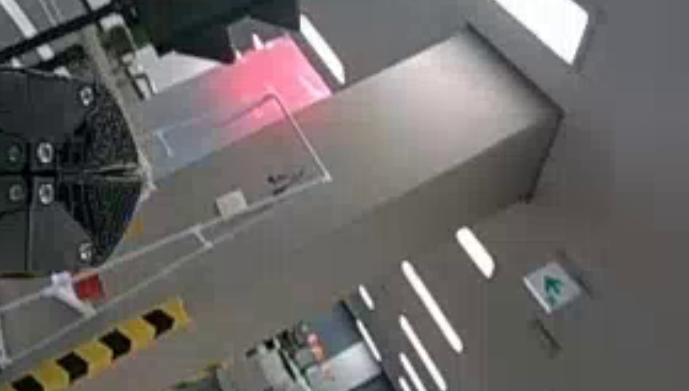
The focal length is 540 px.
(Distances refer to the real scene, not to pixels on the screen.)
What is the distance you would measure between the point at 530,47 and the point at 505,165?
567 millimetres

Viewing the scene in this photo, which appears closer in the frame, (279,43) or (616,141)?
(616,141)

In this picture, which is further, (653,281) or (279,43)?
(279,43)

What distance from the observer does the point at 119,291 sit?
7.268ft

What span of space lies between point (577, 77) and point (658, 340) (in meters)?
1.392

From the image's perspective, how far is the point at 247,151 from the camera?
255.2 cm

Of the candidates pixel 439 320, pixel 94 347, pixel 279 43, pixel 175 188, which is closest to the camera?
pixel 94 347

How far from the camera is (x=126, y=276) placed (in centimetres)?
227.0

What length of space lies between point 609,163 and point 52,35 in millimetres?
2359

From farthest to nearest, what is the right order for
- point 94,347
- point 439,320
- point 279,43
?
point 439,320 > point 279,43 > point 94,347

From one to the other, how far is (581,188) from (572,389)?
6.572ft

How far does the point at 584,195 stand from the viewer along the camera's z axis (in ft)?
8.731

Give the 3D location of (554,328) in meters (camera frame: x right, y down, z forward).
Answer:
(1.411, 0.891, 3.708)

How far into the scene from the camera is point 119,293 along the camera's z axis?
2.210 metres

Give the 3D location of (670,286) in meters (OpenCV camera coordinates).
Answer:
(1.424, 0.396, 2.418)

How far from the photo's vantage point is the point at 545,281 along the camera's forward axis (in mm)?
3047

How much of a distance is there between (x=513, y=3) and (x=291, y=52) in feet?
3.841

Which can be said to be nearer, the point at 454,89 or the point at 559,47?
the point at 559,47

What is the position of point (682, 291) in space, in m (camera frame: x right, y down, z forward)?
(1.444, 0.408, 2.366)

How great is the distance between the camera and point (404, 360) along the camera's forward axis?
10406mm

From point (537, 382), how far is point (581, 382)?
0.838 metres

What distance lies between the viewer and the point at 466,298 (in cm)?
520.6

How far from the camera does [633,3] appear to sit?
1.843 metres
